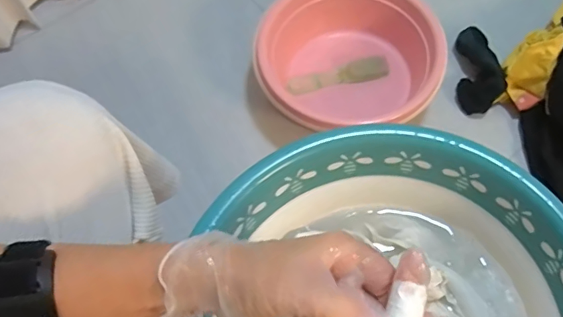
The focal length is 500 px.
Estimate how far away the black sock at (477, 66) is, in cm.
93.5
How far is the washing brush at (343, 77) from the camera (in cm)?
90.5
